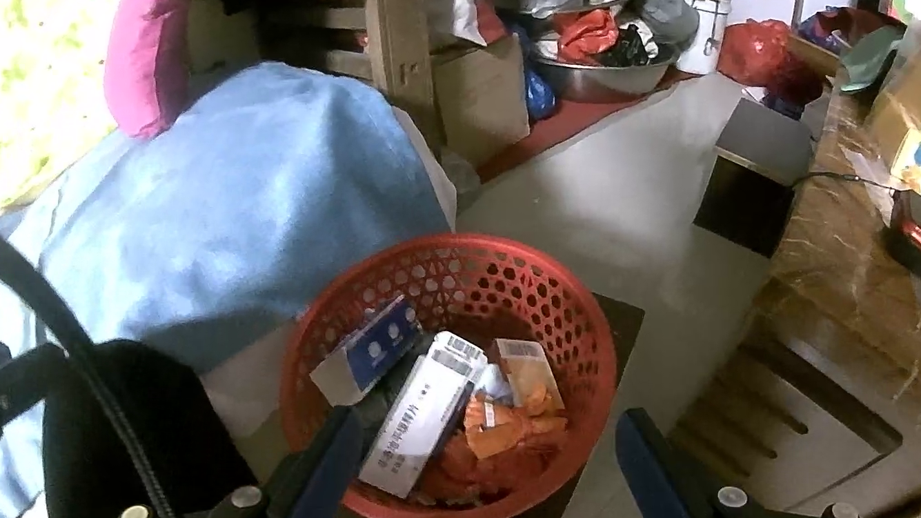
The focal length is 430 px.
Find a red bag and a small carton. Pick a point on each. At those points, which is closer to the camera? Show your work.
Red bag: pixel (586, 36), depth ≈ 101.1 cm
Small carton: pixel (364, 356), depth ≈ 29.9 cm
Comparison: 29.9 < 101.1
Closer to the camera: small carton
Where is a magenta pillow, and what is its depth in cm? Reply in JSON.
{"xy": [153, 98], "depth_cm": 44.7}
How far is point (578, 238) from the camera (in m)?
0.850
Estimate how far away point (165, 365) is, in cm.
21.4
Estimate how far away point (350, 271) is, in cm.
34.5
